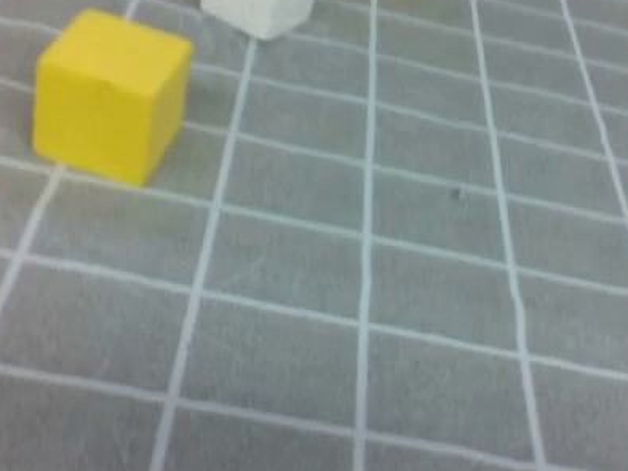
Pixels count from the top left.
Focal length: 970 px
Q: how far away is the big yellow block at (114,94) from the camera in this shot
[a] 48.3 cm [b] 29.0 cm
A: [b]
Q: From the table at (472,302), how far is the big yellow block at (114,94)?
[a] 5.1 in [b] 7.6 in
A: [a]
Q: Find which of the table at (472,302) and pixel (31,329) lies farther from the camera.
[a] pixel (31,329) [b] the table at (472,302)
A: [b]
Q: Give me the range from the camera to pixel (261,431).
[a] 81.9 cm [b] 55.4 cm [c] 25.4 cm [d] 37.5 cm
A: [c]
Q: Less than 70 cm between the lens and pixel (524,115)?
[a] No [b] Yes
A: [b]
